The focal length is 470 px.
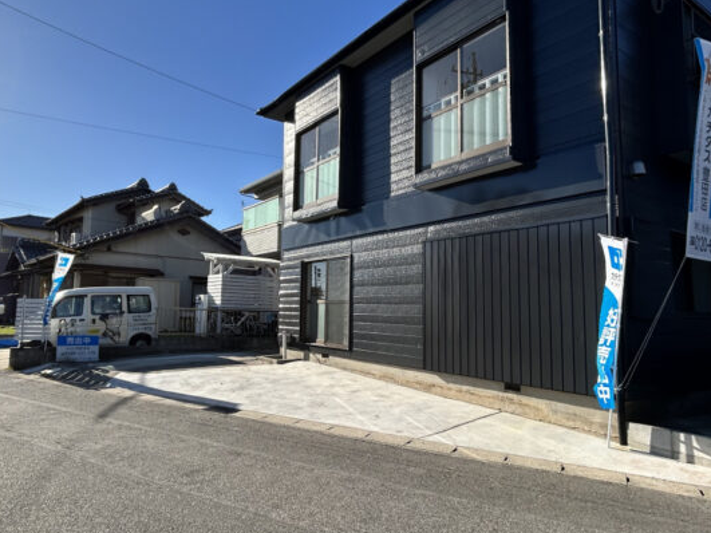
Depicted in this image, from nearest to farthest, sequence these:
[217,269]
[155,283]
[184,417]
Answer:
[184,417]
[217,269]
[155,283]

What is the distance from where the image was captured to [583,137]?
6.46m

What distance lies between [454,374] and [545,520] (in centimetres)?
395

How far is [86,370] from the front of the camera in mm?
9184

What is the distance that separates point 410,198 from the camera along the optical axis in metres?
8.57

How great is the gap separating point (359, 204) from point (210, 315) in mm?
6501

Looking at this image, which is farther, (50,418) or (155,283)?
(155,283)

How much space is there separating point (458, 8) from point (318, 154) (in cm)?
423

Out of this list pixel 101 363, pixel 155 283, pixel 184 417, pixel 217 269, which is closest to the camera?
pixel 184 417

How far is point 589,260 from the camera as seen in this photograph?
6149 millimetres

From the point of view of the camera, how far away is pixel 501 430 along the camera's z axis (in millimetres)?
5943

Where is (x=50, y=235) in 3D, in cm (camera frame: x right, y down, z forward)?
(-2163, -222, 3049)

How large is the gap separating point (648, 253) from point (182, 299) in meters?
17.2

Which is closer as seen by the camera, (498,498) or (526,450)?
(498,498)

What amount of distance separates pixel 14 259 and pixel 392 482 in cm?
2578

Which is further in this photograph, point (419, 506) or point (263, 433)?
point (263, 433)

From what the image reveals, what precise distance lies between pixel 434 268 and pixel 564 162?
241cm

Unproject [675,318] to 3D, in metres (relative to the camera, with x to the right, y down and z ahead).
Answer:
(4.12, 0.68, 6.83)

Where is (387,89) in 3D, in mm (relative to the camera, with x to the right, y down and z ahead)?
(568, -3507, 9460)

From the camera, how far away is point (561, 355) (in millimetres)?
6291

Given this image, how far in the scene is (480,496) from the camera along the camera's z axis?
390 centimetres

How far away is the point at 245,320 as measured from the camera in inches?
553

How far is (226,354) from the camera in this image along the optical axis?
1219 cm
